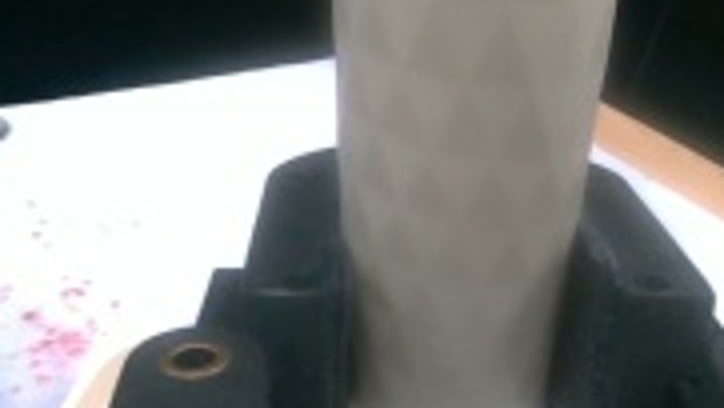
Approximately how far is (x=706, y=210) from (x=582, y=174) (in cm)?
43.8

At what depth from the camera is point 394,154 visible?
0.077 m

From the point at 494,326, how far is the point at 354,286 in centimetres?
1.5

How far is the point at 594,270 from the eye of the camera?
0.265 ft

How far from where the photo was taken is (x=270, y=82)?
510mm

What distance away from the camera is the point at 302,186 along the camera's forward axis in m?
0.098

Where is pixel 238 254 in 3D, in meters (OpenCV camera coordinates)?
(-0.051, 0.021, 0.361)

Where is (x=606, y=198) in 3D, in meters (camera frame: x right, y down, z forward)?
(0.026, -0.001, 0.093)

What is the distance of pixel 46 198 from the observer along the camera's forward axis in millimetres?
375

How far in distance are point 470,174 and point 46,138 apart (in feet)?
1.247

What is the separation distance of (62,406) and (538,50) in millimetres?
242

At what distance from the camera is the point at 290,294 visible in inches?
3.00

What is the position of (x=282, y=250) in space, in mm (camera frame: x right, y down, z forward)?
(-8, 4, 84)

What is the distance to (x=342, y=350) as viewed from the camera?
0.082 metres

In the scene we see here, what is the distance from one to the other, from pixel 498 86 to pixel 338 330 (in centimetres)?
2.6

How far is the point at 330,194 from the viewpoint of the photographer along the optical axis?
96 millimetres

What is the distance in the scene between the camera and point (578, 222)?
0.087 metres

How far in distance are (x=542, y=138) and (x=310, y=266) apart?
0.079 ft
